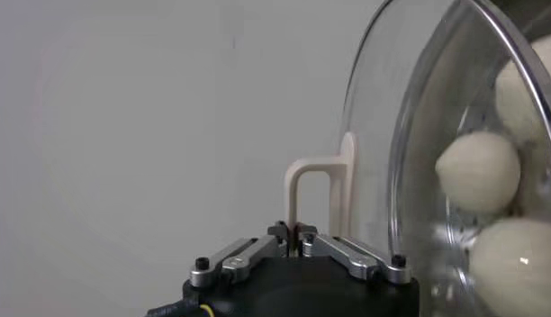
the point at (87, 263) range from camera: 546 millimeters
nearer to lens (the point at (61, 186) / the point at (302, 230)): The point at (302, 230)
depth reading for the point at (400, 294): 144 millimeters
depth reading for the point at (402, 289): 148 millimeters
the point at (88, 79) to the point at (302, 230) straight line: 478 millimeters
